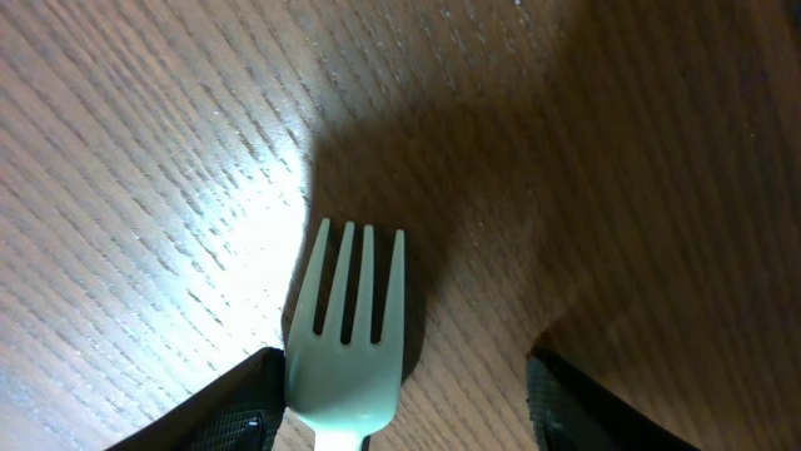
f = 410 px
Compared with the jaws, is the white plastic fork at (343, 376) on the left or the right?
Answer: left
